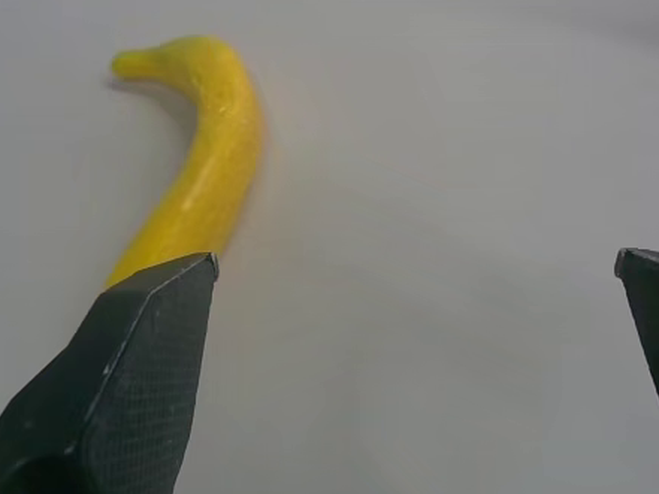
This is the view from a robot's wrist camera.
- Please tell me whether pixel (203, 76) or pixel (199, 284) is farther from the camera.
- Pixel (203, 76)
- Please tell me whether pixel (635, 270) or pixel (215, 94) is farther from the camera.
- Pixel (215, 94)
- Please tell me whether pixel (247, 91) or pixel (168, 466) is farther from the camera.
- Pixel (247, 91)
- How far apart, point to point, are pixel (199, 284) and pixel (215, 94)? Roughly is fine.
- ~6 in
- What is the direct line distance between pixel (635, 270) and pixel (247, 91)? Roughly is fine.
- ~7 in
